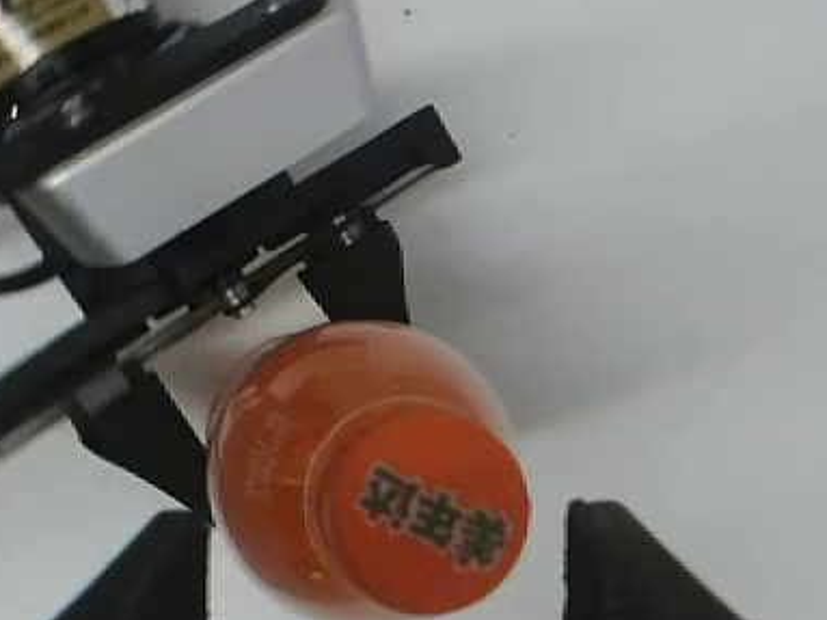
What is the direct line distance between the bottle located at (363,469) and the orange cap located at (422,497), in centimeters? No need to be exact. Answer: 1 centimeter
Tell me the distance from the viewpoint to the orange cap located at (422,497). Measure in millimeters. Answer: 148 millimeters
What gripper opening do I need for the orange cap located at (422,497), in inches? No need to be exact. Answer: 1 inch
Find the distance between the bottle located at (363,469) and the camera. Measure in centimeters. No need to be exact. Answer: 15 centimeters
